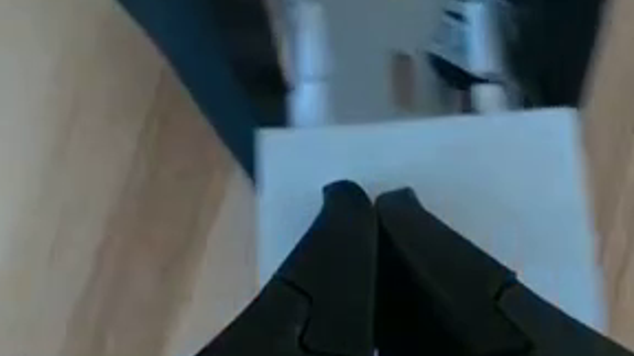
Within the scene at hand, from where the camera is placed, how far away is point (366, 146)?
0.108 meters

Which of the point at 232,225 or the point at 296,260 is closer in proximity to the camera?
the point at 296,260

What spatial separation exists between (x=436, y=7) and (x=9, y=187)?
10.8 centimetres

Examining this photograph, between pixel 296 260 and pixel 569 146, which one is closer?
pixel 296 260

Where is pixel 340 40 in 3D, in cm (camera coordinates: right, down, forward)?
(0.4, -2.3, 11.7)

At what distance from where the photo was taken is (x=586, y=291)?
0.106 metres

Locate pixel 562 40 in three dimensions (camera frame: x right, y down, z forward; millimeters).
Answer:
(38, -21, 109)

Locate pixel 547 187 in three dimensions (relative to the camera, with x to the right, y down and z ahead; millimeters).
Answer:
(34, 1, 107)

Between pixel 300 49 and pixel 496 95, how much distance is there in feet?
0.107

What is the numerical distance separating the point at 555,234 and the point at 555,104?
0.84 inches

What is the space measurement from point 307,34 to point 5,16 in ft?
0.312

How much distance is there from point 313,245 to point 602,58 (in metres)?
0.109

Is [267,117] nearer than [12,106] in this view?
Yes

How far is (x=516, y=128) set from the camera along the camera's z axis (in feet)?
0.350

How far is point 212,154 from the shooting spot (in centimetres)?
16.4

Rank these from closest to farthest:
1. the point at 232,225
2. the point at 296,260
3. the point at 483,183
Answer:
the point at 296,260
the point at 483,183
the point at 232,225

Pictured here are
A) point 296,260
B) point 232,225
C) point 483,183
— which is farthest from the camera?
point 232,225

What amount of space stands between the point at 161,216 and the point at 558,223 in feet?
0.297

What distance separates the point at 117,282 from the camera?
6.36 inches

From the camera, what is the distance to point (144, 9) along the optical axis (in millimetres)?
112

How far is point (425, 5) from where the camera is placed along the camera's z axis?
118mm

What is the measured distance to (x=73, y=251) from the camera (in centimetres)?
16.3

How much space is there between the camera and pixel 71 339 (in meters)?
0.161
